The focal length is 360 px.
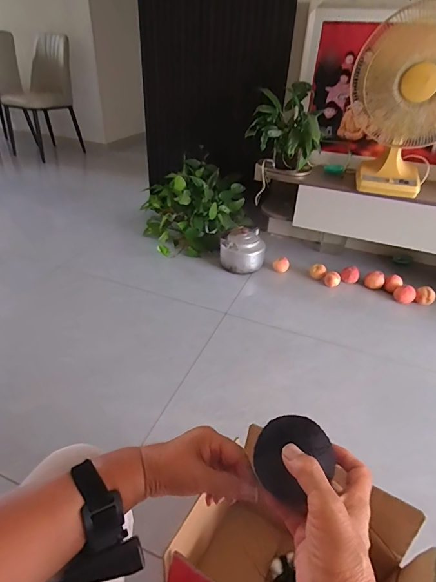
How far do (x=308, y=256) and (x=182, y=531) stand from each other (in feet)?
4.533

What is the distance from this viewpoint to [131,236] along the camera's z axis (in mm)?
1829

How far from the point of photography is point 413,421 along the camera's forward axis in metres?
1.021

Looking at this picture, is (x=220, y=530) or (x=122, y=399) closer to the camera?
(x=220, y=530)

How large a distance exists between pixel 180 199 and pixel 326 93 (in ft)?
2.518

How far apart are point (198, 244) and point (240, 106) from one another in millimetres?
675

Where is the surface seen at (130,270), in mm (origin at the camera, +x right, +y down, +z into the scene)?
(-387, -90, 1596)

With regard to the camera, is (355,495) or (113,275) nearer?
(355,495)

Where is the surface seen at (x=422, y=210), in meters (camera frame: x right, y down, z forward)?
(0.769, -0.304, 1.353)

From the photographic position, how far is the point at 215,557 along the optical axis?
2.325 ft

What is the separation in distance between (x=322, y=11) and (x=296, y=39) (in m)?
0.130

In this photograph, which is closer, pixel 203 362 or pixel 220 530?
pixel 220 530

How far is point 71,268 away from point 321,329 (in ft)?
3.550

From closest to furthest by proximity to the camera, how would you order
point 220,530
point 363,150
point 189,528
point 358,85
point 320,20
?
point 189,528
point 220,530
point 358,85
point 320,20
point 363,150

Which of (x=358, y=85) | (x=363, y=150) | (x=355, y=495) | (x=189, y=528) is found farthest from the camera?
(x=363, y=150)

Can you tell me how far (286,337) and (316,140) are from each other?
769mm

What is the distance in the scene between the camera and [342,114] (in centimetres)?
156.0

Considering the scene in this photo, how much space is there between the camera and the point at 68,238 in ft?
6.085

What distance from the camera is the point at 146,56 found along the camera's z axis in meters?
1.770

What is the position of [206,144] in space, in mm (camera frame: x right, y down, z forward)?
(-57, -734, 1810)

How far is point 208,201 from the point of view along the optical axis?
66.92 inches

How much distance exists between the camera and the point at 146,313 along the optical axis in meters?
1.425

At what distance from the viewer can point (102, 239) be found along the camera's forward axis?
1815 mm
